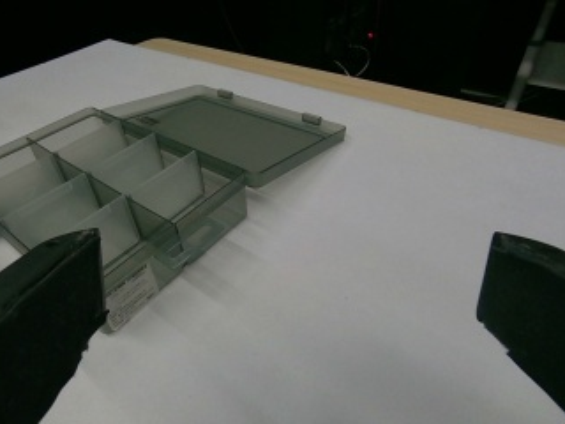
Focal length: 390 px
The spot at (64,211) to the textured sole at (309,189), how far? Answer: No textured sole in this image.
Find the lid. Give the pixel, then the depth in centimetres. Answer: (232,133), 37.2cm
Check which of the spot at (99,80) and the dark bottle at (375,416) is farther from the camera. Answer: No dark bottle in this image.
